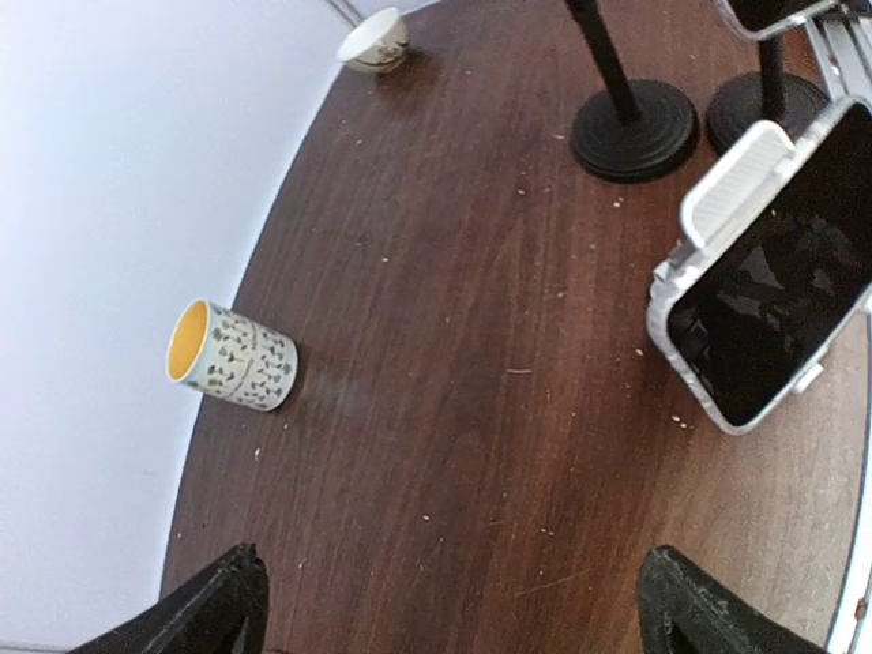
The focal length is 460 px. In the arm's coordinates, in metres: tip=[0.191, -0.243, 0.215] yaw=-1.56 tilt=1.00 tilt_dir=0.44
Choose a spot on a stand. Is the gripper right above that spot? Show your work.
Stand: pixel (770, 94)
Going straight down, the gripper lands at: (631, 549)
Offset right in the picture ~ 0.173 m
Offset up in the picture ~ 0.270 m
Picture right, in the arm's axes = (cos(yaw), sin(yaw)) = (cos(-1.56), sin(-1.56)) = (0.011, -1.000)
Picture up, in the arm's axes = (-sin(yaw), cos(yaw)) = (1.000, 0.011)
Move = offset right * picture right + offset up * picture up = 0.173 * (0.011, -1.000) + 0.270 * (1.000, 0.011) = (0.272, -0.170) m
New position = tip + move = (0.191, -0.243) + (0.272, -0.170) = (0.463, -0.413) m
Distance to move = sqrt(0.272**2 + (-0.170)**2) = 0.321 m
Lined up (within 0.02 m)? 0.321 >= 0.02, so no
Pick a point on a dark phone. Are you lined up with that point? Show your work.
Dark phone: pixel (770, 300)
Going straight down, the gripper lands at: (631, 549)
Offset right in the picture ~ 0.093 m
Offset up in the picture ~ 0.086 m
Picture right, in the arm's axes = (cos(yaw), sin(yaw)) = (cos(-1.56), sin(-1.56)) = (0.011, -1.000)
Picture up, in the arm's axes = (-sin(yaw), cos(yaw)) = (1.000, 0.011)
Move = offset right * picture right + offset up * picture up = 0.093 * (0.011, -1.000) + 0.086 * (1.000, 0.011) = (0.087, -0.092) m
New position = tip + move = (0.191, -0.243) + (0.087, -0.092) = (0.278, -0.335) m
Distance to move = sqrt(0.087**2 + (-0.092)**2) = 0.127 m
Lined up (within 0.02 m)? 0.127 >= 0.02, so no
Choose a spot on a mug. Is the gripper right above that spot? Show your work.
Mug: pixel (222, 353)
Going straight down, the gripper lands at: (631, 549)
Offset right in the picture ~ -0.310 m
Offset up in the picture ~ 0.164 m
Picture right, in the arm's axes = (cos(yaw), sin(yaw)) = (cos(-1.56), sin(-1.56)) = (0.011, -1.000)
Picture up, in the arm's axes = (-sin(yaw), cos(yaw)) = (1.000, 0.011)
Move = offset right * picture right + offset up * picture up = -0.310 * (0.011, -1.000) + 0.164 * (1.000, 0.011) = (0.161, 0.312) m
New position = tip + move = (0.191, -0.243) + (0.161, 0.312) = (0.352, 0.069) m
Distance to move = sqrt(0.161**2 + 0.312**2) = 0.351 m
Lined up (within 0.02 m)? 0.351 >= 0.02, so no
